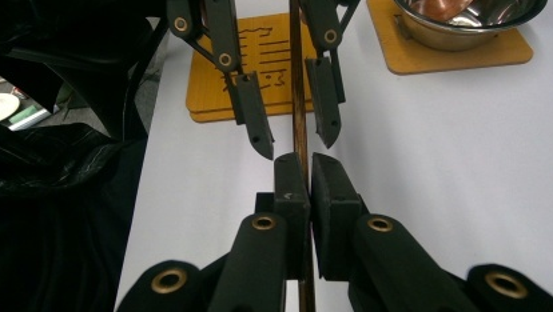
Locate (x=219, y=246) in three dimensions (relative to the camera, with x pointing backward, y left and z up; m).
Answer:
(-0.225, 0.044, -0.070)

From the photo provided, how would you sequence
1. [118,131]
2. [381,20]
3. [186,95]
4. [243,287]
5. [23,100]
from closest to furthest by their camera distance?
[243,287] → [186,95] → [381,20] → [118,131] → [23,100]

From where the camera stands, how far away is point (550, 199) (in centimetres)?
21.7

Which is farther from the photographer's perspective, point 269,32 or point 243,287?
point 269,32

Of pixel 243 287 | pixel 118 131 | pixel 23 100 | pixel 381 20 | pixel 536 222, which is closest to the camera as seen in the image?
pixel 243 287

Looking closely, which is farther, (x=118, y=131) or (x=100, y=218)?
(x=118, y=131)

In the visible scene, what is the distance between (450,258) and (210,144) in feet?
0.704

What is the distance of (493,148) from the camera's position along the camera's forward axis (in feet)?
0.794

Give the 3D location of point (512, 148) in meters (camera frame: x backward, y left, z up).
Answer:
(-0.240, -0.196, 0.006)

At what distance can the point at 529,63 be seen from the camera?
0.284 m

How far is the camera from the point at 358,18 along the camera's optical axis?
34.5cm

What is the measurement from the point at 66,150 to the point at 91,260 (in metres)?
0.153

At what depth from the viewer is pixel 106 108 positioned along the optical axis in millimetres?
403

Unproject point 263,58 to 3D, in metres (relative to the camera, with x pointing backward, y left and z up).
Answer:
(-0.314, 0.014, 0.107)

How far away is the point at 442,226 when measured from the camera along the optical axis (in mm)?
215

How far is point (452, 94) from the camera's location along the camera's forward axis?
27.5cm

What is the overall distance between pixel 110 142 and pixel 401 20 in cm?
39.5

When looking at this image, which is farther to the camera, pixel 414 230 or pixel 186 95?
pixel 186 95

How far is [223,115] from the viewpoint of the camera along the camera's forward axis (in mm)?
284

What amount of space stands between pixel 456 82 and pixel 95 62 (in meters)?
0.371

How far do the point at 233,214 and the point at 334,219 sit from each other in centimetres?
17.8

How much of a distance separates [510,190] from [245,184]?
0.210 m

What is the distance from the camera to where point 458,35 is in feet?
0.868
